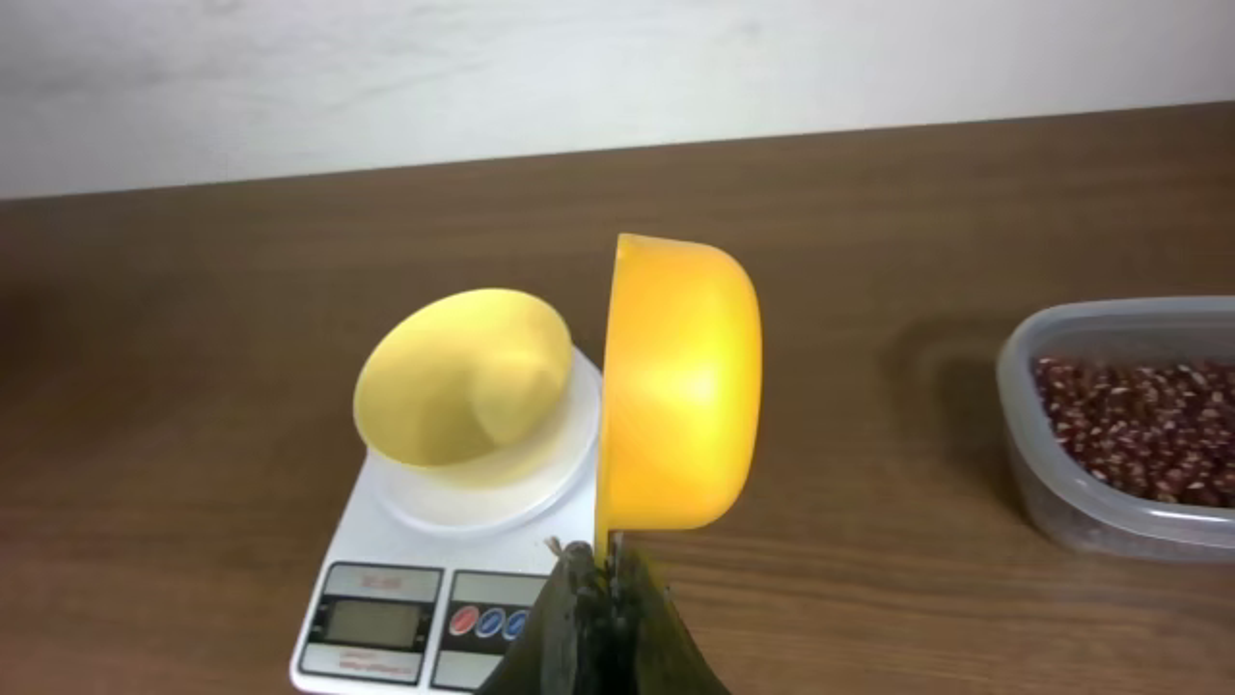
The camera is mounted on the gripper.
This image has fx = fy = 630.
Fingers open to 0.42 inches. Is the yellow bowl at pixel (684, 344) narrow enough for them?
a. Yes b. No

b

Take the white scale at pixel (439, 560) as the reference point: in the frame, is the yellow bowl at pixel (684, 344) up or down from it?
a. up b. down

a

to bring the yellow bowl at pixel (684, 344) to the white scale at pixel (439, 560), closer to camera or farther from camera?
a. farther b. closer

a

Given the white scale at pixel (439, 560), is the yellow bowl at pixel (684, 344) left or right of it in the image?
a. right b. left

a

